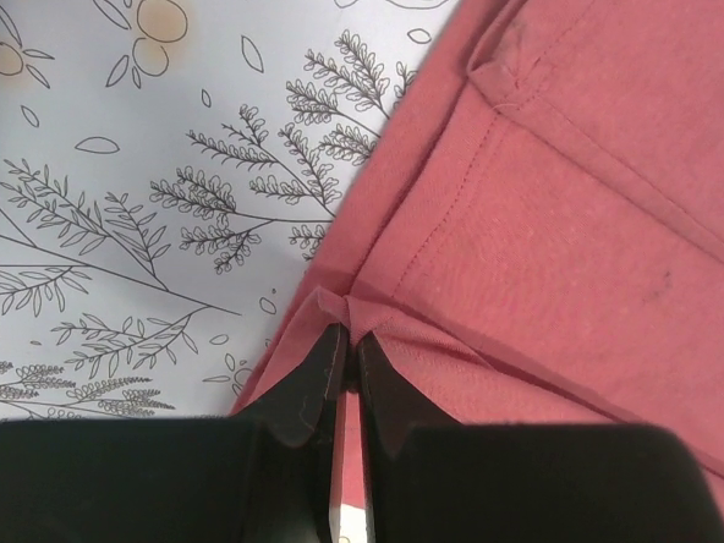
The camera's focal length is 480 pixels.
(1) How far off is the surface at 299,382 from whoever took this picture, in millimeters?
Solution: 97 mm
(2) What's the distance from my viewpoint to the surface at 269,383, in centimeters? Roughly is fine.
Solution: 17 cm
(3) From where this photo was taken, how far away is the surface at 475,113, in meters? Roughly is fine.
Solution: 0.14 m
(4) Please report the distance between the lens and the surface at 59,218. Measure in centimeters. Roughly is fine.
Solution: 14 cm
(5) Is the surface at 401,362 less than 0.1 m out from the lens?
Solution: Nope
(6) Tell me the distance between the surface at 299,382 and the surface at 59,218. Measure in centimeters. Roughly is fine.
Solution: 10 cm
